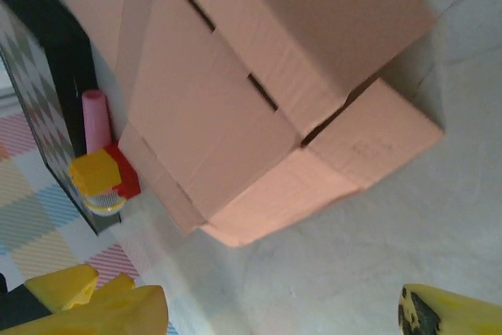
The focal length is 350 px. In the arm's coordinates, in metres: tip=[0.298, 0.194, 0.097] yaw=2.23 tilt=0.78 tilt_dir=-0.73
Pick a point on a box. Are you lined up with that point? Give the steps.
Box: at (312, 26)
Where the gripper would land if it went straight down: (422, 173)
Offset right in the picture ~ -0.036 m
Offset up in the picture ~ 0.058 m
Picture right, in the arm's axes = (cos(yaw), sin(yaw)) = (cos(2.23), sin(2.23)) = (-0.612, 0.790)
Picture up, in the arm's axes = (-sin(yaw), cos(yaw)) = (-0.790, -0.612)
Move = offset right * picture right + offset up * picture up = -0.036 * (-0.612, 0.790) + 0.058 * (-0.790, -0.612) = (-0.024, -0.064) m
New position = tip + move = (0.298, 0.194) + (-0.024, -0.064) = (0.274, 0.130) m
Length of the move = sqrt((-0.024)**2 + (-0.064)**2) = 0.068 m
Lined up (within 0.02 m)? 0.068 >= 0.02, so no
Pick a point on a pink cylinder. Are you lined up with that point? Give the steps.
Pink cylinder: at (94, 101)
Where the gripper would land if it went straight down: (422, 173)
Offset right in the picture ~ -0.329 m
Offset up in the picture ~ -0.049 m (measured parallel to the ground, though from here the point appears above the landing spot)
Picture right, in the arm's axes = (cos(yaw), sin(yaw)) = (cos(2.23), sin(2.23)) = (-0.612, 0.790)
Picture up, in the arm's axes = (-sin(yaw), cos(yaw)) = (-0.790, -0.612)
Move = offset right * picture right + offset up * picture up = -0.329 * (-0.612, 0.790) + (-0.049) * (-0.790, -0.612) = (0.240, -0.230) m
New position = tip + move = (0.298, 0.194) + (0.240, -0.230) = (0.538, -0.036) m
Length of the move = sqrt(0.240**2 + (-0.230)**2) = 0.332 m
Lined up (within 0.02 m)? 0.332 >= 0.02, so no
